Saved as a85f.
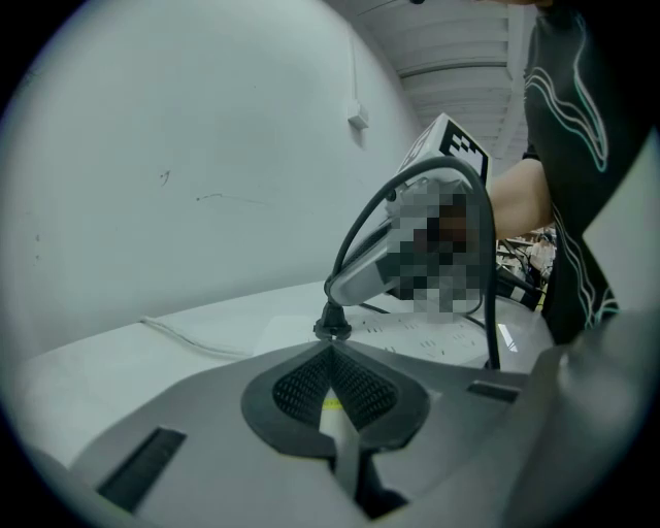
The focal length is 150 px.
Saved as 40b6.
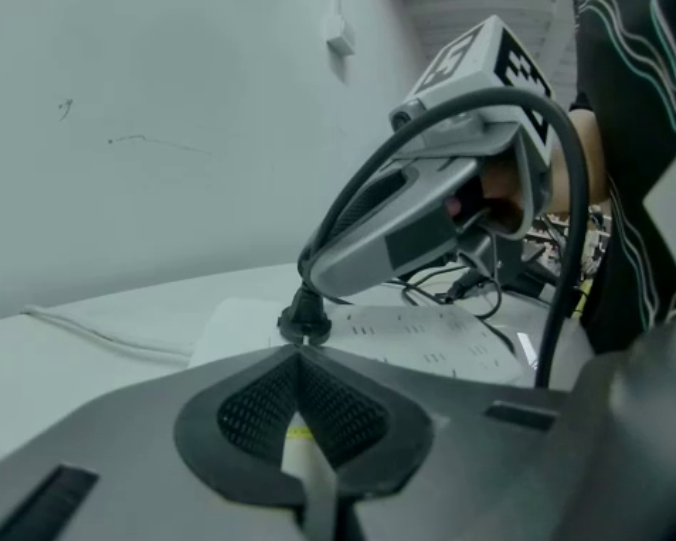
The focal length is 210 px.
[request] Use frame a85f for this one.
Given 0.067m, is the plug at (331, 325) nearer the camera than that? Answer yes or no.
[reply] no
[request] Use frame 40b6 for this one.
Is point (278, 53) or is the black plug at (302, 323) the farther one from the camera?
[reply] Point (278, 53), I'd say.
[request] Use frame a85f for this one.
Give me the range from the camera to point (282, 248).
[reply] Somewhere near 0.345m.
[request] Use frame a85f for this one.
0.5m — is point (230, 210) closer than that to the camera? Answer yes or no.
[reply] yes
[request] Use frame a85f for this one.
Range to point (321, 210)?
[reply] The camera is 0.424m from point (321, 210).
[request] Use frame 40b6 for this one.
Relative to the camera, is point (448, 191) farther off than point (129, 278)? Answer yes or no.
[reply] no
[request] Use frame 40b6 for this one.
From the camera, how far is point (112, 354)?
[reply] Estimated at 0.107m.
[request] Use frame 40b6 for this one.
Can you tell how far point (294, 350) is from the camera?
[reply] About 0.105m.
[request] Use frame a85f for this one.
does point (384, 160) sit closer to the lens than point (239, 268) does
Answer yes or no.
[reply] no
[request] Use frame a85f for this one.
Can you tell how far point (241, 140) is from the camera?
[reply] 0.234m.
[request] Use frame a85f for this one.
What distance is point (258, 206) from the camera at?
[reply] Its depth is about 0.290m.
